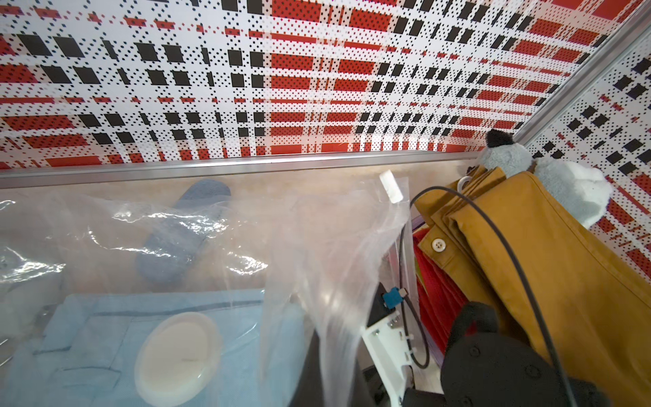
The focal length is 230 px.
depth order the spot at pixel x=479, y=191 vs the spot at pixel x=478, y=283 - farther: spot at pixel x=479, y=191
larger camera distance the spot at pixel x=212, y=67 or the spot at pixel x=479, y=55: spot at pixel x=479, y=55
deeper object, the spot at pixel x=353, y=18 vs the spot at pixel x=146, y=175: spot at pixel x=146, y=175
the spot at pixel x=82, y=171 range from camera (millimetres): 391
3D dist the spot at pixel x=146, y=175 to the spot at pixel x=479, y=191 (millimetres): 555
